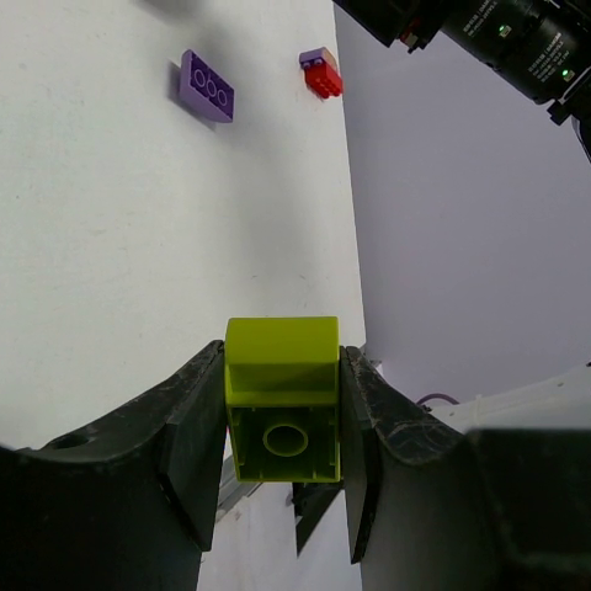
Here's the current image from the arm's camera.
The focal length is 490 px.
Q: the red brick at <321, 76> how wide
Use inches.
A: Around 1.7in, I'd say.
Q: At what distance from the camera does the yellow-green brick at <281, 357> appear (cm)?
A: That's 13.1cm.
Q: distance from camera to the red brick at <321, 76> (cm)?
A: The depth is 63.4cm.
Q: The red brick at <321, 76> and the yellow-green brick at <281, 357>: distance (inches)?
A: Roughly 23.3in in a straight line.
